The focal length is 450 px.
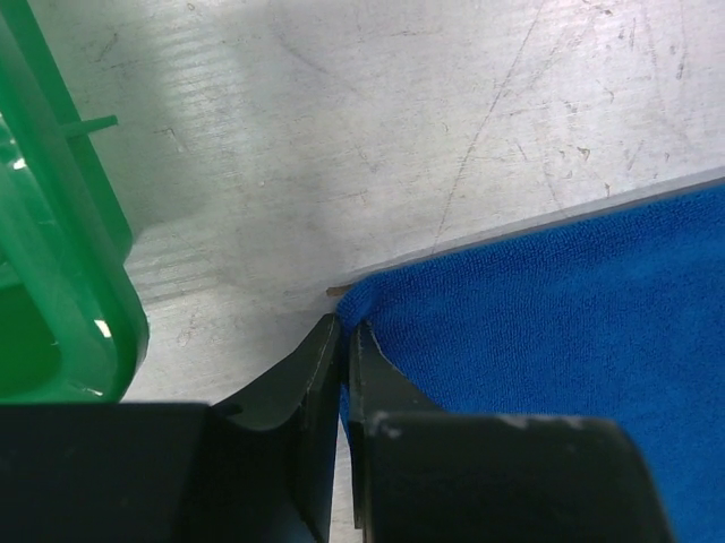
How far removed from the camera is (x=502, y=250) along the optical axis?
15.0 centimetres

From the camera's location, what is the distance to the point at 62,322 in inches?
2.82

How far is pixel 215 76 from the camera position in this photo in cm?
11.8

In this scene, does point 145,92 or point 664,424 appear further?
point 664,424

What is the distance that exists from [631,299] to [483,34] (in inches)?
4.30

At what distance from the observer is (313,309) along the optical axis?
14.9 cm

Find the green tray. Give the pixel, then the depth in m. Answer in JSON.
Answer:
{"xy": [79, 260], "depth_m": 0.070}

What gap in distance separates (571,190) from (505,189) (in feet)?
0.08

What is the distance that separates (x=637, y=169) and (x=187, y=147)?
14.6 centimetres

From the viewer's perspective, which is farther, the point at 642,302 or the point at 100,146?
the point at 642,302

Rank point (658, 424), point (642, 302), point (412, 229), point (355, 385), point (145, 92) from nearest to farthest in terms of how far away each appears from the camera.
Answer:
point (355, 385) → point (145, 92) → point (412, 229) → point (642, 302) → point (658, 424)

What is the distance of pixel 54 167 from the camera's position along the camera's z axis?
0.07 metres

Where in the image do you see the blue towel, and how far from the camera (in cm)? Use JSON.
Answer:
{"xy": [566, 339], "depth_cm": 16.8}

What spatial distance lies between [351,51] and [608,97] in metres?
0.08

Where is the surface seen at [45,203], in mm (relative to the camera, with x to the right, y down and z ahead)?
(-47, -11, 66)

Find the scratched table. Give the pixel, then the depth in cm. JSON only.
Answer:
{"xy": [340, 113], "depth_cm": 12.7}

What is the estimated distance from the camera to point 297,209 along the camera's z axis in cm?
13.5

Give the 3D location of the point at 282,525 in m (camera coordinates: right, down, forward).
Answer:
(-0.011, 0.037, 0.065)

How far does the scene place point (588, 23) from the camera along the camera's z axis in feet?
0.42

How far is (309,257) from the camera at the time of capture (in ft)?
0.47
